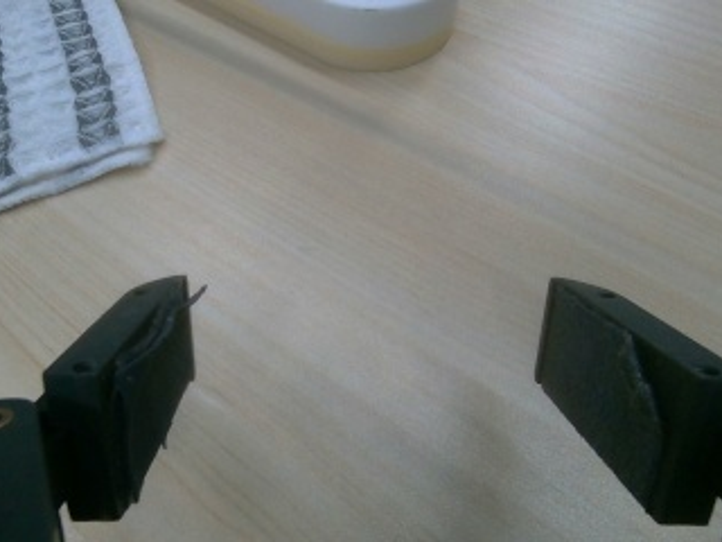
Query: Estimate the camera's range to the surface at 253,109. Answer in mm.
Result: The depth is 169mm.
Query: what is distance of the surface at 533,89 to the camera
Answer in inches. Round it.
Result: I'd say 7in.
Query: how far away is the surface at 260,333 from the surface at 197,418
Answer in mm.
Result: Estimated: 27mm.
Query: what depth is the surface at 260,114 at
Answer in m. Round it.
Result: It's about 0.17m away.
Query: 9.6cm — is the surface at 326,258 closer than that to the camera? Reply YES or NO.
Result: NO
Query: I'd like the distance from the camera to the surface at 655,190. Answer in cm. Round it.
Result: It's roughly 16cm from the lens.
